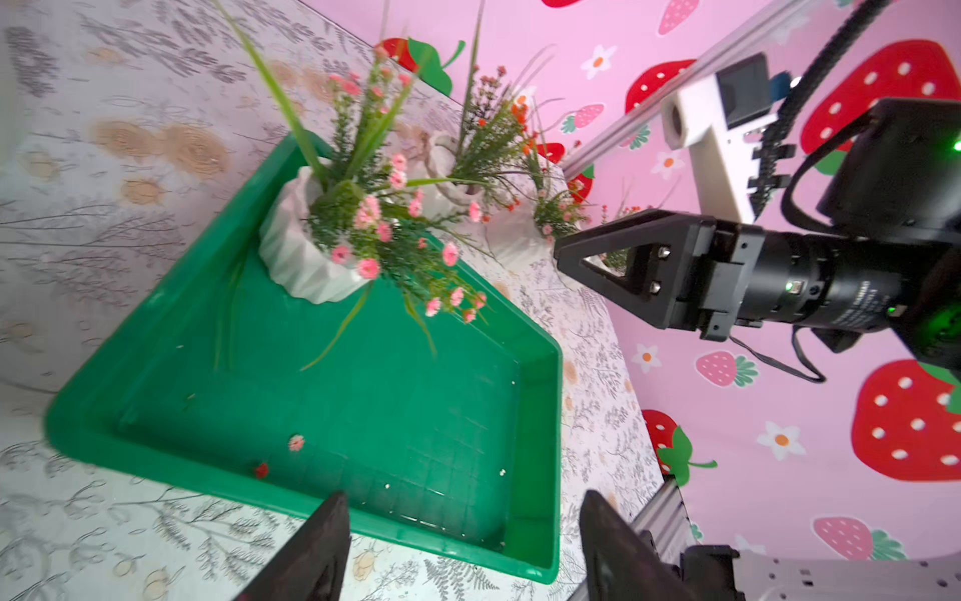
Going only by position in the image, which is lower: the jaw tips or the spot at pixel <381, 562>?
The spot at pixel <381, 562>
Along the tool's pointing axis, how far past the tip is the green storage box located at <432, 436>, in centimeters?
18.0 cm
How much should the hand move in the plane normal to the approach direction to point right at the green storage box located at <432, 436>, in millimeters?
Left: 36 mm, down: 164 mm
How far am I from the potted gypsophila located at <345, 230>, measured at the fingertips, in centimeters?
14.8 cm
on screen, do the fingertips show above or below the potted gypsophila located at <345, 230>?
Below
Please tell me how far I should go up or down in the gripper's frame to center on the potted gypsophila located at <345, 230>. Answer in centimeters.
Up: 4.1 cm
